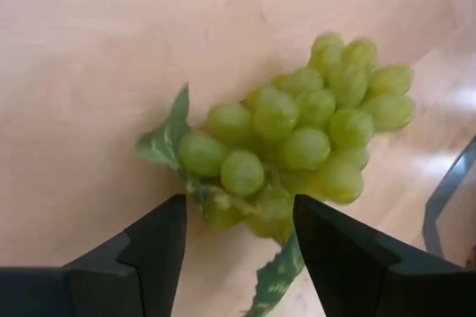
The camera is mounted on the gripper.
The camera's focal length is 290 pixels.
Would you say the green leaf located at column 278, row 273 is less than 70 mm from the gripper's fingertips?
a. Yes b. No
a.
